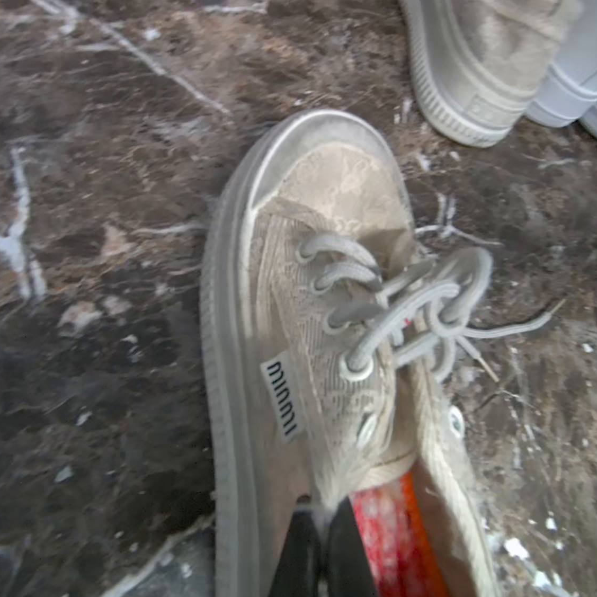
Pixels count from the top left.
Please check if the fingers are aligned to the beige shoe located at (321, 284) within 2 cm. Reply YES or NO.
NO
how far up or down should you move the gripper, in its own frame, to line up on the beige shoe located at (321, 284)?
4.3 cm up.
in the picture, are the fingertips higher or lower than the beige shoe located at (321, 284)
Lower.
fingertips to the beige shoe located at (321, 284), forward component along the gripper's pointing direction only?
About 4.2 cm.
